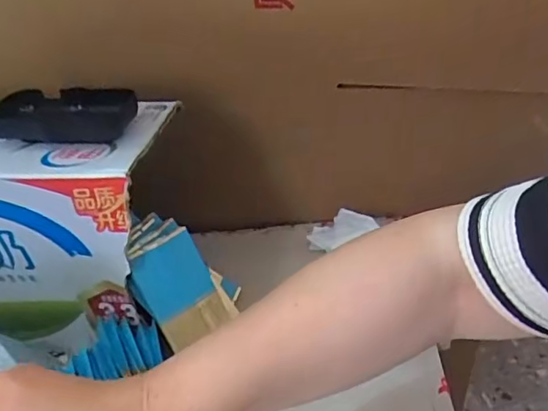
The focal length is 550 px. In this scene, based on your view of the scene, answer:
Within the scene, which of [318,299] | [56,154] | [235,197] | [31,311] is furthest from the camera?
[235,197]

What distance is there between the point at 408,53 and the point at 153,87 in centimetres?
25.5

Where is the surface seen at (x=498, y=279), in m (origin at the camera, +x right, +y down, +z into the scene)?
(0.118, 0.039, 0.284)

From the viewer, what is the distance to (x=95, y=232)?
0.412 metres

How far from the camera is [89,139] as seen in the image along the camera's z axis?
1.368ft

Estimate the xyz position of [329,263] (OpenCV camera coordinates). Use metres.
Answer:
(0.032, 0.033, 0.314)

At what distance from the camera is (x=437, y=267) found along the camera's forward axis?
0.307m

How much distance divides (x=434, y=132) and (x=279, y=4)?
212 mm

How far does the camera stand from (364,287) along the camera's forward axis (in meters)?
0.298

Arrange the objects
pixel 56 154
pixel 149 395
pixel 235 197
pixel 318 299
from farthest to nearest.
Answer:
pixel 235 197 → pixel 56 154 → pixel 318 299 → pixel 149 395

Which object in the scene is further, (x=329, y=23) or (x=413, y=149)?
(x=413, y=149)

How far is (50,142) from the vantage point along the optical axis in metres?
0.413

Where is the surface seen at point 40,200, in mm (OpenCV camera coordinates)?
(-167, -4, 401)

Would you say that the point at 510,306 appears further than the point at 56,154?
No

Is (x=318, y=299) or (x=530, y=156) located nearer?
(x=318, y=299)

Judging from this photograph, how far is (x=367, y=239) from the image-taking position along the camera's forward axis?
1.075 ft

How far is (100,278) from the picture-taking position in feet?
1.472

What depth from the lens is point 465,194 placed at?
57.0 cm

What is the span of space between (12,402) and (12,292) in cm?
25.4

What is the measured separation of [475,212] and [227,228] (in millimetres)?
374

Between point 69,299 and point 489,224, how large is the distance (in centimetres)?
34.7

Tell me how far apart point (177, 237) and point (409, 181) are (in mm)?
266

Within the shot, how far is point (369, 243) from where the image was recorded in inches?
12.76
